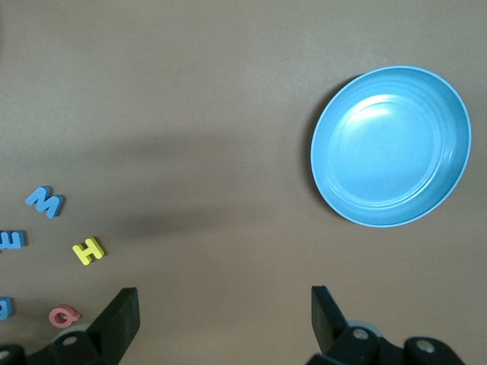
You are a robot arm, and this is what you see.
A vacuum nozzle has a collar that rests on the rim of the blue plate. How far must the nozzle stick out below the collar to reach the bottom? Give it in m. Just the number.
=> 0.02
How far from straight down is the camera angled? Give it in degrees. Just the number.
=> 13
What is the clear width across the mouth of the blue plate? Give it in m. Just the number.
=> 0.19
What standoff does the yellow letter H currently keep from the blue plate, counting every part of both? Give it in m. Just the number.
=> 0.30
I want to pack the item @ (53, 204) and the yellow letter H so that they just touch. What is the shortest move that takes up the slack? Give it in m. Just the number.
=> 0.05
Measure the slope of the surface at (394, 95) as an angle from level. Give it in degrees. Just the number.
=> 11
